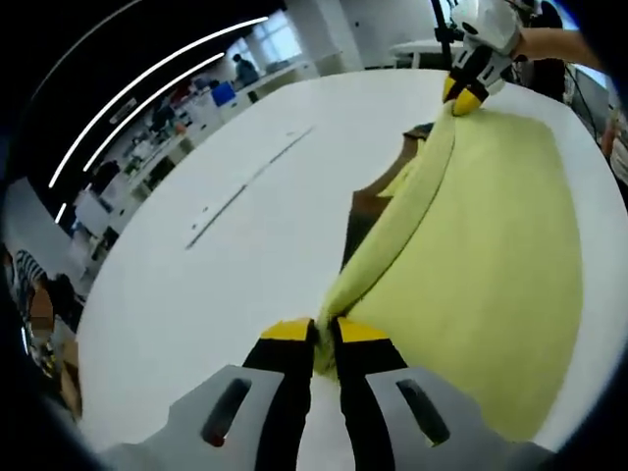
Looking through the camera, the spot at pixel <486, 203> is about 0.135 m away.
The spot at pixel <166, 269> has a depth from the camera of 0.249 m.
Judging by eye, the white worktop at <246, 255> is 0.201 m from the camera.
The vector from the yellow garment at <482, 245> to the template at <377, 200> has a length of 0.099 m.
From the lens, the yellow garment at <482, 245> is about 0.118 m away.
The spot at pixel <206, 348> and the white worktop at <246, 255> are 0.104 m apart.
Relative to the camera, the template at <377, 200> sits at a depth of 0.180 m.
